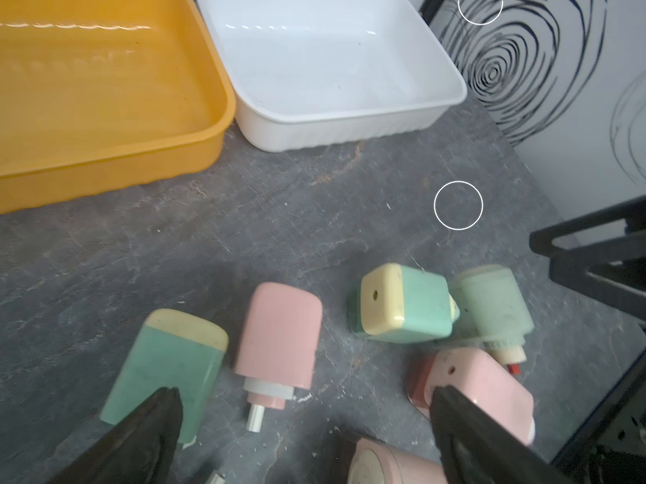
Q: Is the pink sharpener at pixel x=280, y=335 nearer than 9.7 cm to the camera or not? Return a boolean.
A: false
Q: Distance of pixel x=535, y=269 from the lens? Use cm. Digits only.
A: 42.8
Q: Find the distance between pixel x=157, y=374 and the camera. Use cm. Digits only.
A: 15.1
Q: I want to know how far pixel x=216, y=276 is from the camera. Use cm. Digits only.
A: 26.0
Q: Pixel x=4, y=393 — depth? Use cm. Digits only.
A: 17.7
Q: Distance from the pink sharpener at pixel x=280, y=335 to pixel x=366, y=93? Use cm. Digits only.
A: 39.6
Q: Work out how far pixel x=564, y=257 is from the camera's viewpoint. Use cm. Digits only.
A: 15.9
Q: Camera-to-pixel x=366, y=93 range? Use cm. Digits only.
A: 44.4
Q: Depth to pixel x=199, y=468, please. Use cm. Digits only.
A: 20.2
